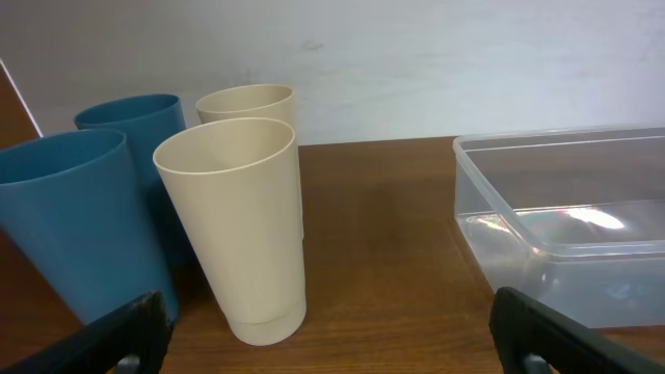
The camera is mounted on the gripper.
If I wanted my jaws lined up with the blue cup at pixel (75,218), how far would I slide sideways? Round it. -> Best guess: 6 in to the left.
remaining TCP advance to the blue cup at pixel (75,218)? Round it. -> Approx. 4 in.
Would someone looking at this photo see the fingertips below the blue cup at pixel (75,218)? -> Yes.
